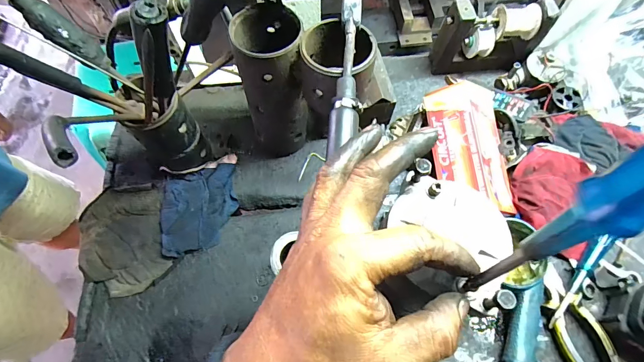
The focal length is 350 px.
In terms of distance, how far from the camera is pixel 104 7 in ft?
5.487

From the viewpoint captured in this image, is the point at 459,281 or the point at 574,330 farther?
the point at 574,330

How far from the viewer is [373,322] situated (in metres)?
0.171

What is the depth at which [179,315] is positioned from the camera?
506 mm

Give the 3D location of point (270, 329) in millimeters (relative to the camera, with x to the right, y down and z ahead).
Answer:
(-27, 77, 182)

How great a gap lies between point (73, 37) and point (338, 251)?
1.304 feet

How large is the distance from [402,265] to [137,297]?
0.474 meters

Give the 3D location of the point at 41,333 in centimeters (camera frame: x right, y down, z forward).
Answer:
(-62.7, 34.1, 77.4)

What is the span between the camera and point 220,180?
0.565m

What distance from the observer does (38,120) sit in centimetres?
180.6

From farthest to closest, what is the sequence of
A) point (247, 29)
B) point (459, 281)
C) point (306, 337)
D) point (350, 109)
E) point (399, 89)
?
point (399, 89) → point (247, 29) → point (350, 109) → point (459, 281) → point (306, 337)

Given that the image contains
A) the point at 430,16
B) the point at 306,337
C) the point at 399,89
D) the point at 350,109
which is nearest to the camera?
the point at 306,337

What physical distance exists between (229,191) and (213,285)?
0.480ft

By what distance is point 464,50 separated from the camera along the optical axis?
621 mm

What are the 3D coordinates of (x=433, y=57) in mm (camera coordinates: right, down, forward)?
(205, -229, 651)

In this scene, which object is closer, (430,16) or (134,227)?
(134,227)

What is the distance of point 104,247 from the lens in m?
0.521

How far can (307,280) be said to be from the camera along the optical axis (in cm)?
17.6

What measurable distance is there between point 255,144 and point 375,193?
0.438 m

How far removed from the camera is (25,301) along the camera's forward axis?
72.6 centimetres

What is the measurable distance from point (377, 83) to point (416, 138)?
367mm

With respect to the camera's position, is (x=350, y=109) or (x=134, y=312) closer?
(x=350, y=109)

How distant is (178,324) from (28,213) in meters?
0.508
